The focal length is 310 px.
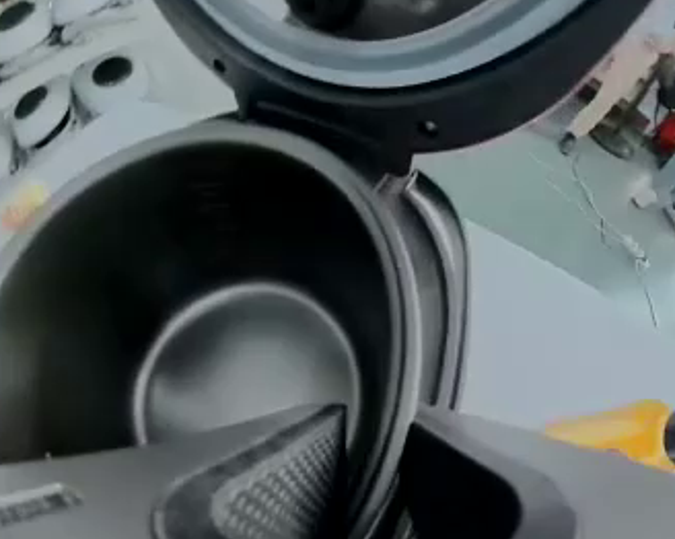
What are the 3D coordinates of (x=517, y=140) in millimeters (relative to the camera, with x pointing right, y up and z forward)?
(1070, 780, 1593)

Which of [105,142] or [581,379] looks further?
[105,142]

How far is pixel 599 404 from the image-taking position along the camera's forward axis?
252 mm

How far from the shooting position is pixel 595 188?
1.42 meters

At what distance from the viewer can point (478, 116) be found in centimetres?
10.1

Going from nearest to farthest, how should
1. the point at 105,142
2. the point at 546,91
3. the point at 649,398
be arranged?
the point at 546,91, the point at 649,398, the point at 105,142

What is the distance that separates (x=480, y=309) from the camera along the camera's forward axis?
32.1 centimetres

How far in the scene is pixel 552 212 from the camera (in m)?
1.32

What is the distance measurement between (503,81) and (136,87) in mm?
1478

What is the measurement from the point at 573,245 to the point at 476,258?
4.230ft

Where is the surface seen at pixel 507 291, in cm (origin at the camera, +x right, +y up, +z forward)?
(19.8, -2.7, 33.0)

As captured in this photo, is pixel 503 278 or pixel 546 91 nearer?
pixel 546 91

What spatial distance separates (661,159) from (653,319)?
66.01 inches

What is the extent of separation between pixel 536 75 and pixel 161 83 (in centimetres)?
152.8

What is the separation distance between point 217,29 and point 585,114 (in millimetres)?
2191

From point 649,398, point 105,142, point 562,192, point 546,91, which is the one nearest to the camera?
point 546,91

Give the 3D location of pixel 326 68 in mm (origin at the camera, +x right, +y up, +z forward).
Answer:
(-7, 90, 125)

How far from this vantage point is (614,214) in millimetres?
1323

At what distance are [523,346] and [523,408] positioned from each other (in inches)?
2.62

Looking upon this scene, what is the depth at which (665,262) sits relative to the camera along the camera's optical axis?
1.17 meters

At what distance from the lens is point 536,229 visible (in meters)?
1.27

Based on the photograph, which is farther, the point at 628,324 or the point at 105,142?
the point at 105,142

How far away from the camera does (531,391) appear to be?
0.27 meters
